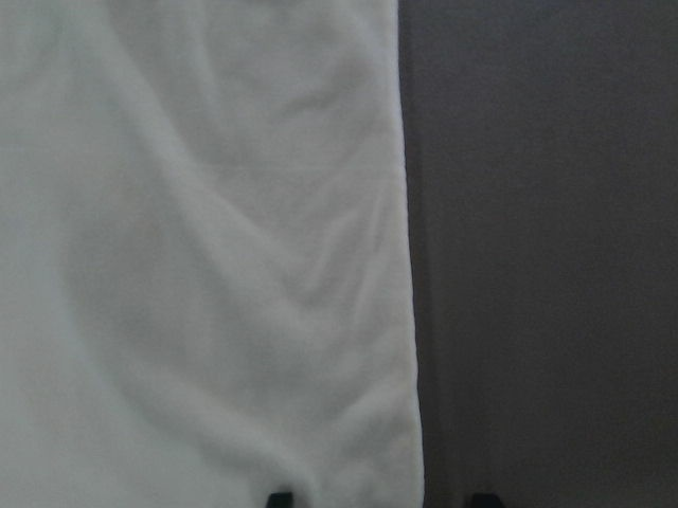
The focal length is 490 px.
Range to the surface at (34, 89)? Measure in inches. 5.9
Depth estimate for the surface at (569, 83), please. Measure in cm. 14.3
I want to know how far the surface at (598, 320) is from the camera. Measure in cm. 14.4
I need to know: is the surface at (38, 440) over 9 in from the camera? No
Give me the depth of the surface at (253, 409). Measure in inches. 5.8
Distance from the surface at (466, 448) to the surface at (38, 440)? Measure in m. 0.133
